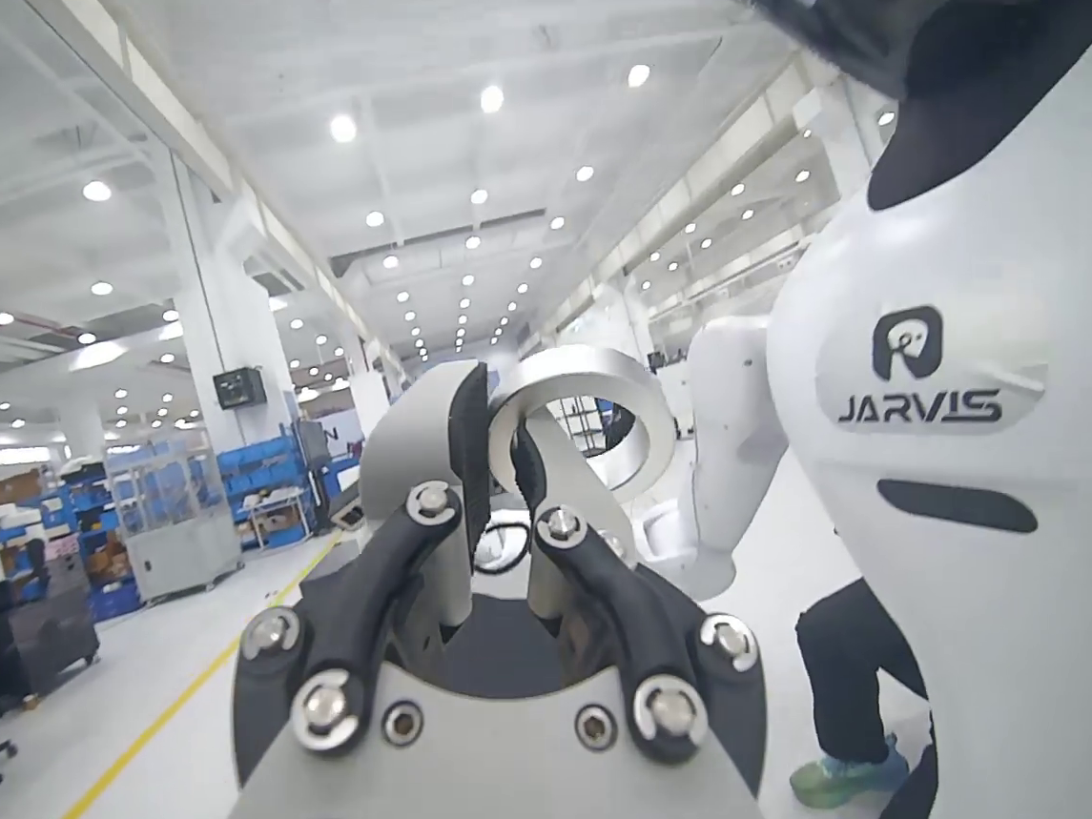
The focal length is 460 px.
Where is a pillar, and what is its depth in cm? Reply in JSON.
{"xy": [228, 322], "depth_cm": 598.2}
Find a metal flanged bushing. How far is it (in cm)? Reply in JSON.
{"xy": [566, 371], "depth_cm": 11.8}
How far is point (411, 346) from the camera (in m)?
9.027
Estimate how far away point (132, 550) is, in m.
5.421
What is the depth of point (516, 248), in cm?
857.1
